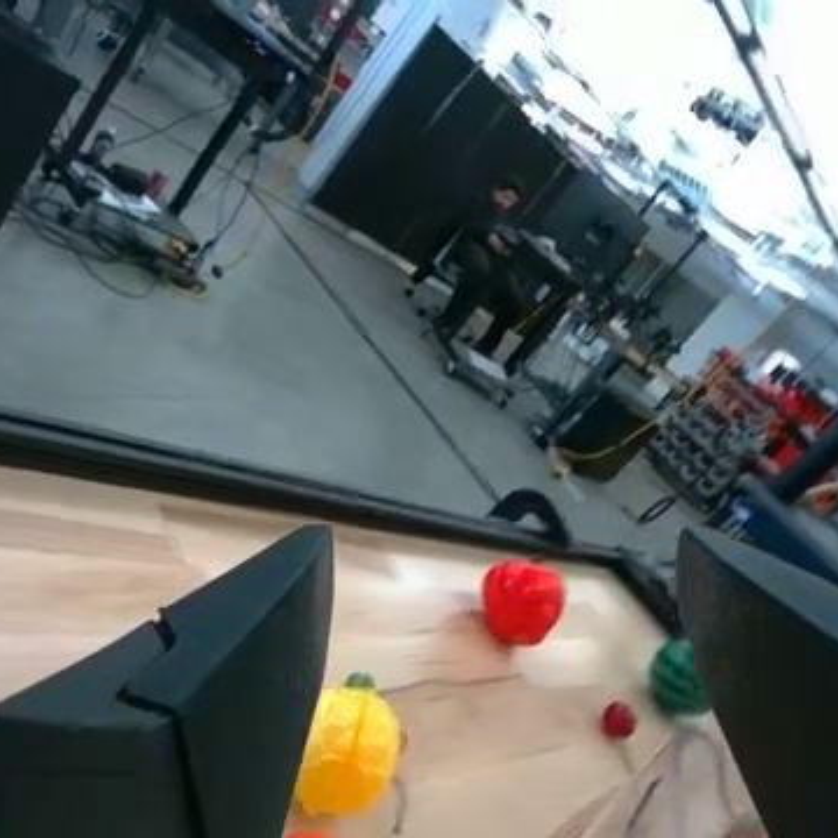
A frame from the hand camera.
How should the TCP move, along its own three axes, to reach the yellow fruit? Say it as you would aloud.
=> Left: four centimetres, down: fifteen centimetres, forward: thirteen centimetres
